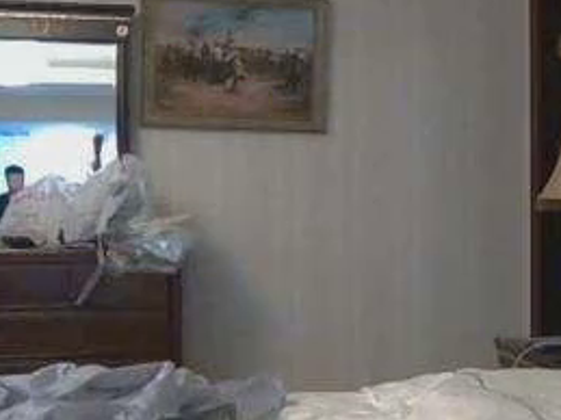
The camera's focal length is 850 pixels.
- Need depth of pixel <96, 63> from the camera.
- 3.73 m
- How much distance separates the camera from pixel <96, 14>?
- 3.71 m
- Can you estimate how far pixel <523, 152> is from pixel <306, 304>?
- 1.23 m
